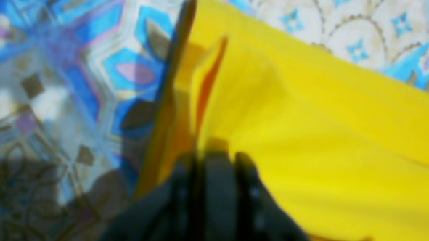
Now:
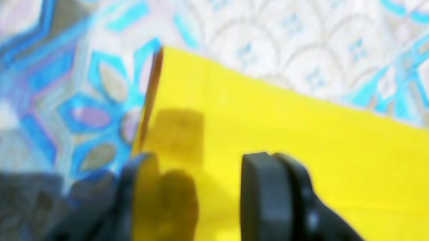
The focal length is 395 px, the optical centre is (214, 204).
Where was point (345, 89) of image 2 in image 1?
[386, 63]
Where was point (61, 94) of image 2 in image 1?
[107, 48]
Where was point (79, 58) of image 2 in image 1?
[127, 13]
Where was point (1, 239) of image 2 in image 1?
[41, 191]
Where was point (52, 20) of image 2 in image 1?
out of view
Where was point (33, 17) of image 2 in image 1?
out of view
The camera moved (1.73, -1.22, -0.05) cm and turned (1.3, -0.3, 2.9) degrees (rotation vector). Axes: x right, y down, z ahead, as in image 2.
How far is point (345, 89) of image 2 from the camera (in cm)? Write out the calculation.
Match in image 1: (386, 63)
Lens distortion: small
Without the rotation = (386, 63) rotated by (-1.3, 0.3, -2.9) degrees = (380, 64)
Disparity in x = 380 − 345 = 35 px
Pixels from centre = 380 − 214 = 166 px
Depth = (focal length × move right − pixels from centre × move ahead) ÷ disparity = (395 × 1.73 − 166 × (-0.05)) ÷ 35 = (683.35 − (-8.3)) ÷ 35 = 691.65 ÷ 35 = 19.8 cm
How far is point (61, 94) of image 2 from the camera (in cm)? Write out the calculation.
Match in image 1: (107, 48)
Lens distortion: small
Without the rotation = (107, 48) rotated by (-1.3, 0.3, -2.9) degrees = (103, 64)
Disparity in x = 103 − 61 = 42 px
Pixels from centre = 103 − 214 = -111 px
Depth = (focal length × move right − pixels from centre × move ahead) ÷ disparity = (395 × 1.73 − (-111) × (-0.05)) ÷ 42 = (683.35 − 5.55) ÷ 42 = 677.8 ÷ 42 = 16.1 cm
